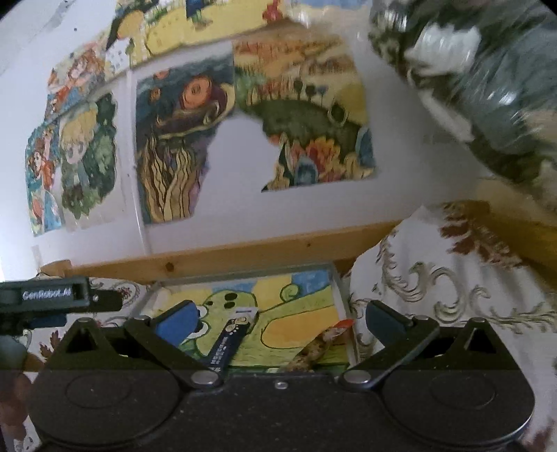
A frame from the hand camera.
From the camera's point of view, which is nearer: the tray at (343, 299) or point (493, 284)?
point (493, 284)
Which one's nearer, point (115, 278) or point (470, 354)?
point (470, 354)
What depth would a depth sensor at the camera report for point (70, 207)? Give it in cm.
56.6
